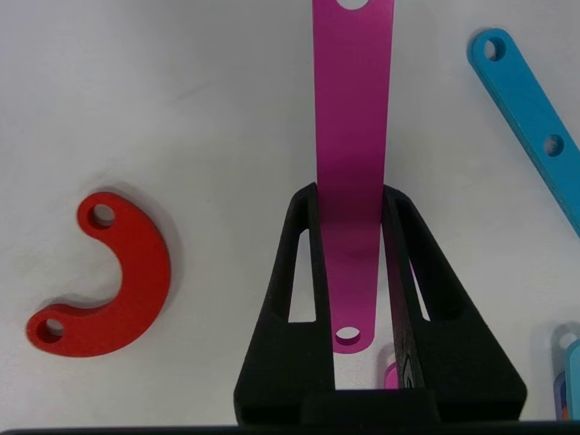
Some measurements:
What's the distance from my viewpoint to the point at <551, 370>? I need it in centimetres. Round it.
18 centimetres
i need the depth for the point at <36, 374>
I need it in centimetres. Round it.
17 centimetres
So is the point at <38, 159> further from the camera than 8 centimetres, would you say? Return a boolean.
true
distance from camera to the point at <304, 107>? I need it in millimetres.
164 millimetres
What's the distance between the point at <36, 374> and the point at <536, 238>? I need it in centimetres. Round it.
23 centimetres
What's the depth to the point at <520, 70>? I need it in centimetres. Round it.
16 centimetres
